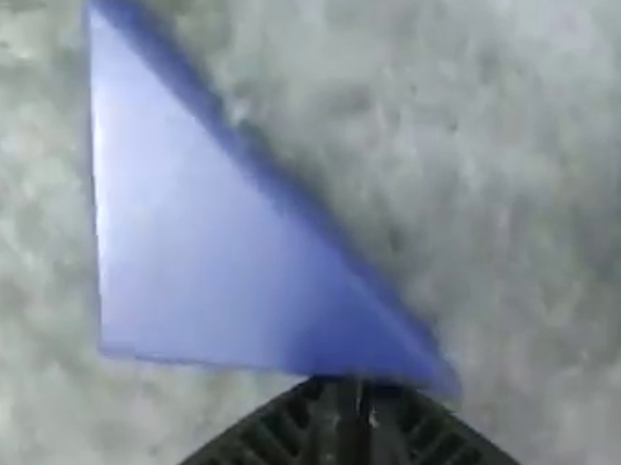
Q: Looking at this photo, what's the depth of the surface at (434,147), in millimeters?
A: ~114 millimeters
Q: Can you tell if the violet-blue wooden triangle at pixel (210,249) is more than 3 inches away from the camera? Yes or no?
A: yes
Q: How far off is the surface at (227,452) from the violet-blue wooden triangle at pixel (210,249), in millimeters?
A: ~27 millimeters
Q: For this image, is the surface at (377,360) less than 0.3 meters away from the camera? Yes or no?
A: yes
